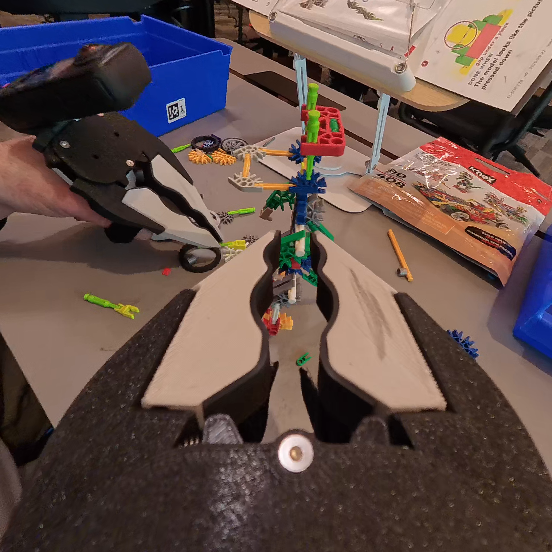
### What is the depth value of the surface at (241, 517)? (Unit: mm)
46 mm.

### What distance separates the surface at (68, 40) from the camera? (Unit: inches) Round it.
19 in.

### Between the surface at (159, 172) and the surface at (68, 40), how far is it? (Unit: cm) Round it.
42 cm.

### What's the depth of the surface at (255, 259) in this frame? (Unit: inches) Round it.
4 in.

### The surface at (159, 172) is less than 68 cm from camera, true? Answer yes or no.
Yes.

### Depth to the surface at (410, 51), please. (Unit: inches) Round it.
12 in.

